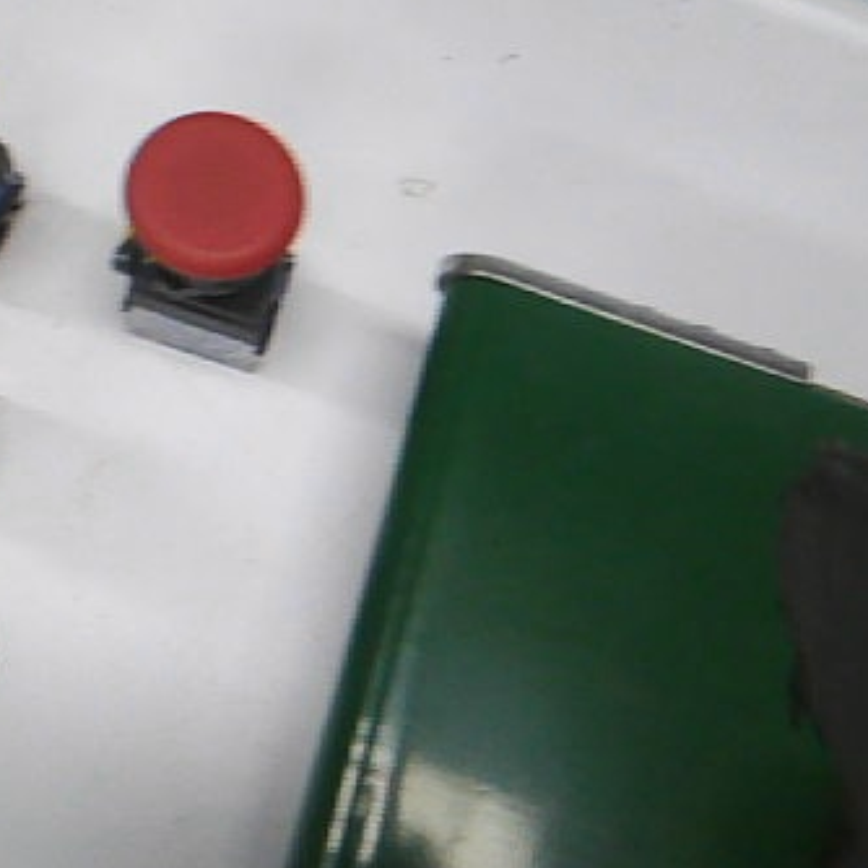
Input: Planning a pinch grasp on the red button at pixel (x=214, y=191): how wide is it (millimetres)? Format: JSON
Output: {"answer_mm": 36}
